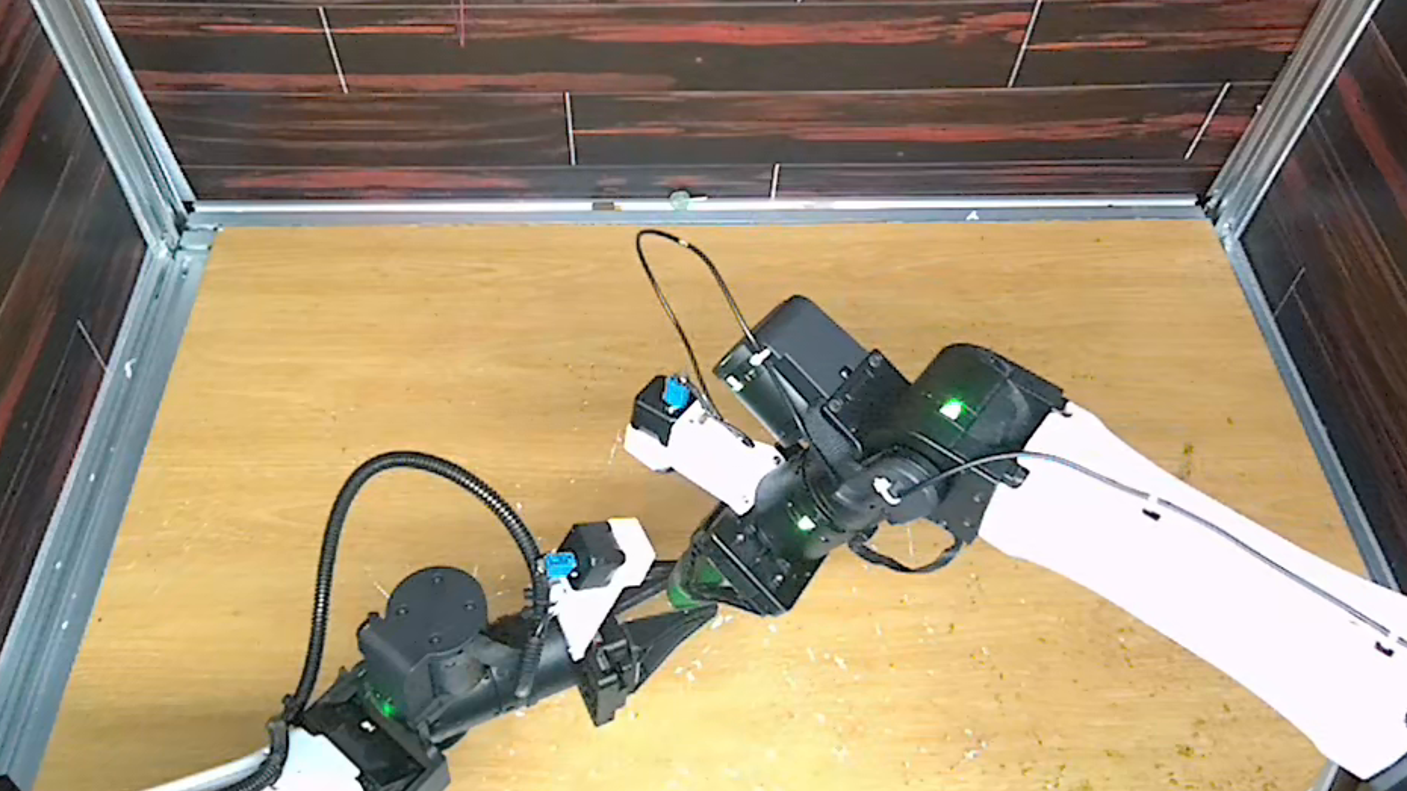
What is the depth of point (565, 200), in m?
1.26
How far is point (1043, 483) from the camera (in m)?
0.49
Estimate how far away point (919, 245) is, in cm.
121.0
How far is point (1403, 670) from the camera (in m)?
0.43
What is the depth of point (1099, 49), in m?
1.09
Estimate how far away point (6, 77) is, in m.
0.97
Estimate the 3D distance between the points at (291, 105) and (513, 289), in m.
0.30
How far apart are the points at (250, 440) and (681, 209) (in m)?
0.53
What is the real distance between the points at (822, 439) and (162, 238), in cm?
94.8
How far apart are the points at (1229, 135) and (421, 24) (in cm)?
85.4
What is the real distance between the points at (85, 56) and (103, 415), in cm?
35.2
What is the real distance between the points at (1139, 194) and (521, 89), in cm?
68.8
